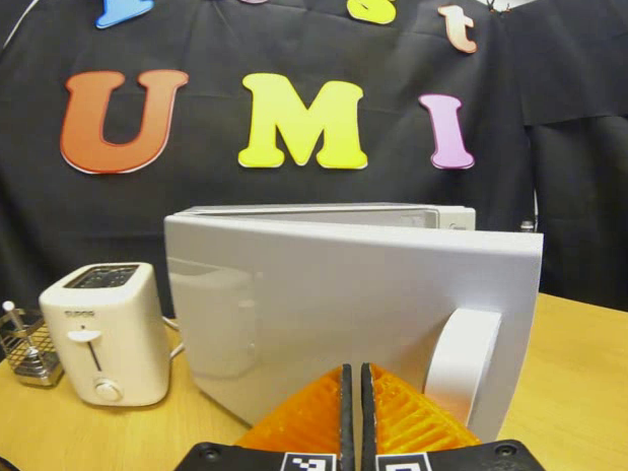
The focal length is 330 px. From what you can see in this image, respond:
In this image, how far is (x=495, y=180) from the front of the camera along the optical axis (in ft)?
3.142

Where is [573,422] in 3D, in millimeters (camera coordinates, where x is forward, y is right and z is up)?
(193, 249, -222)

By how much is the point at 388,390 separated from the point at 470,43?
133.7cm

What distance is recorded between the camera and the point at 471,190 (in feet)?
3.074

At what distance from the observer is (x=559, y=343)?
37.2cm

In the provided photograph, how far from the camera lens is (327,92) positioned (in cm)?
79.1

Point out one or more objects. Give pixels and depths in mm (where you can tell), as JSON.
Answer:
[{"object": "toaster", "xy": [107, 333], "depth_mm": 269}, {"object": "wire basket", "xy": [26, 348]}, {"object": "microwave door", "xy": [348, 305], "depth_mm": 162}]

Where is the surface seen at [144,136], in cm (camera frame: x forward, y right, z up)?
(64.7, -40.0, 25.1)

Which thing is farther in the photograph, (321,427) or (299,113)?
(299,113)

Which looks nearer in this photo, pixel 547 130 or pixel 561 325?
pixel 561 325

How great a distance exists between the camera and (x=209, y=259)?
23.7 centimetres

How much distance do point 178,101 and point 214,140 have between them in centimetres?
15.1

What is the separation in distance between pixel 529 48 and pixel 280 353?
148.3 centimetres

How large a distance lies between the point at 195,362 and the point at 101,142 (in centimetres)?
60.8

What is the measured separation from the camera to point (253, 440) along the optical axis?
0.085 meters

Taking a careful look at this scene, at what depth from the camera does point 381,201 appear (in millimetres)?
849

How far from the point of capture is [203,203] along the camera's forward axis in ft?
2.360

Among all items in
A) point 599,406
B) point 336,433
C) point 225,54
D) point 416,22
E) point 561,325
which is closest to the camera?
point 336,433
